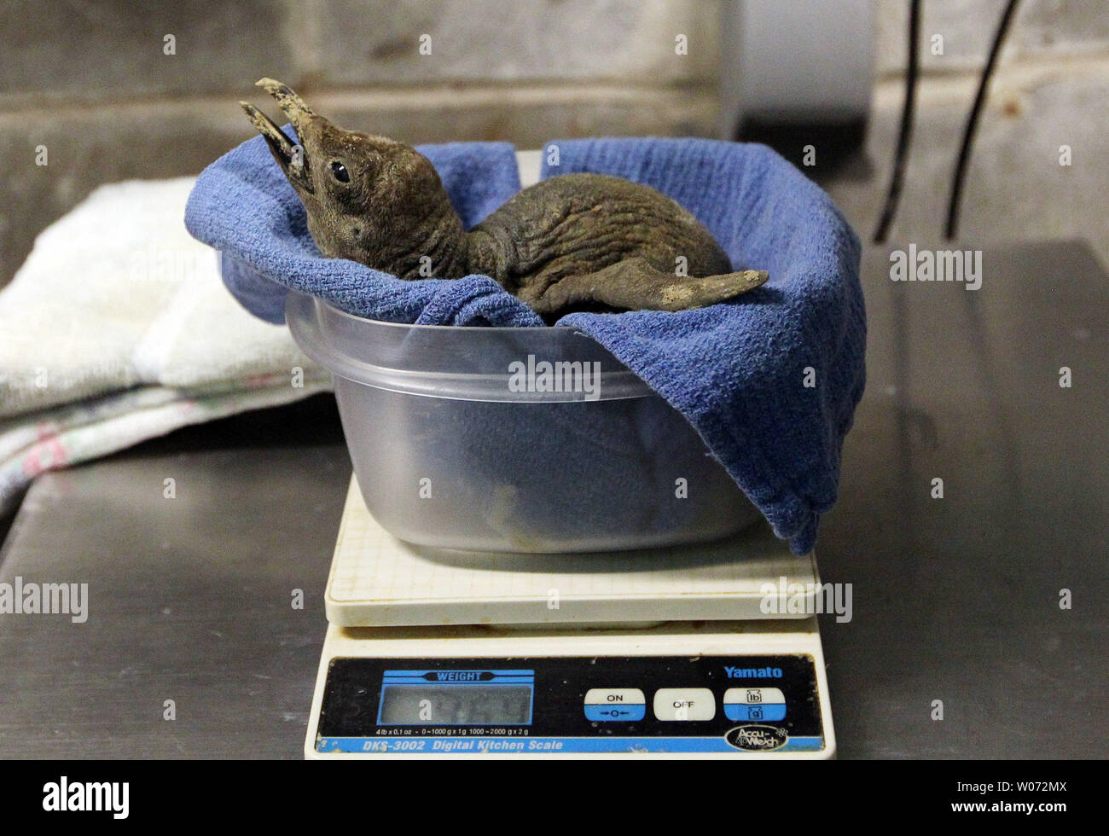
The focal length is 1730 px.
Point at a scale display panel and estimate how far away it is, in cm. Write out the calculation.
Pixel: (568, 703)
Edge pixels: (320, 712), (816, 703)
Span in pixels = √((816 − 320)² + (712 − 703)²) = 496 px
Real span ≈ 16.4 cm
Distance from the camera = focal length × real span / span in pixels = 1730 × 16.4 / 496 = 57.2 cm
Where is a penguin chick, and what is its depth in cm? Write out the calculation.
Pixel: (511, 243)
Edge pixels: (250, 119), (760, 283)
Span in pixels = √((760 − 250)² + (283 − 119)²) = 536 px
Real span ≈ 19.0 cm
Distance from the camera = focal length × real span / span in pixels = 1730 × 19.0 / 536 = 61.3 cm
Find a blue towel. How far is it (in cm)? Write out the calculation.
Pixel: (684, 356)
Edge pixels: (196, 184), (862, 356)
Span in pixels = √((862 − 196)² + (356 − 184)²) = 688 px
Real span ≈ 22.4 cm
Distance from the camera = focal length × real span / span in pixels = 1730 × 22.4 / 688 = 56.3 cm
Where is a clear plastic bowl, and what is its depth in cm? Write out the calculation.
Pixel: (513, 439)
Edge pixels: (296, 339), (755, 519)
Span in pixels = √((755 − 296)² + (519 − 339)²) = 493 px
Real span ≈ 16.5 cm
Distance from the camera = focal length × real span / span in pixels = 1730 × 16.5 / 493 = 57.9 cm
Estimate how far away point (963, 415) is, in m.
0.762
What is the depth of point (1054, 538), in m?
0.674
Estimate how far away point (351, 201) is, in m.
0.597
